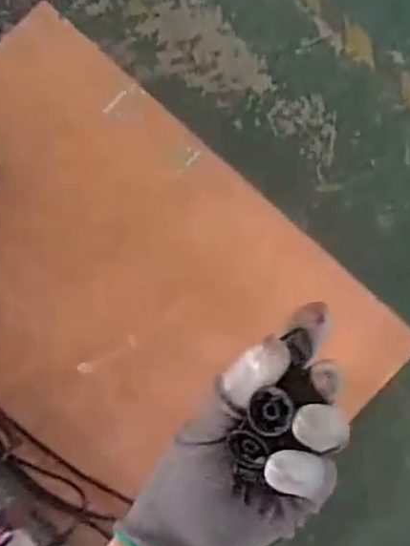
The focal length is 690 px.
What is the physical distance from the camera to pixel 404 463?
1259mm

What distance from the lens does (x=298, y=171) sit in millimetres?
1410

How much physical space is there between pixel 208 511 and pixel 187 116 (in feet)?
3.970

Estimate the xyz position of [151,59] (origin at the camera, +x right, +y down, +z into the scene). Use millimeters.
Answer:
(-109, -425, 1477)

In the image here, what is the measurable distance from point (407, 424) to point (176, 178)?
624 mm

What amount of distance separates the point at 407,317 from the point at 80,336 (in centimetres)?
61.2

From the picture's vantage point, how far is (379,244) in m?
1.331

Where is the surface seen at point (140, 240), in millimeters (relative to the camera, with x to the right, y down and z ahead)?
(-120, -55, 1287)

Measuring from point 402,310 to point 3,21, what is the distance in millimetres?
1010

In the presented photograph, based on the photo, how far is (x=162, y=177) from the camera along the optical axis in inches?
50.58

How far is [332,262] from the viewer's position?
1228 millimetres

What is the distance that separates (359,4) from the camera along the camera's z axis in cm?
150.6

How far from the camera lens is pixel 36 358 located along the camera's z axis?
4.103 feet

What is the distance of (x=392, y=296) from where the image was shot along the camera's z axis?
1307 mm

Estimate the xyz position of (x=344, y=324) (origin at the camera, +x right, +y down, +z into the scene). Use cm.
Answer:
(24.6, 9.4, 121.5)

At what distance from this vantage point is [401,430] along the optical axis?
1.263m
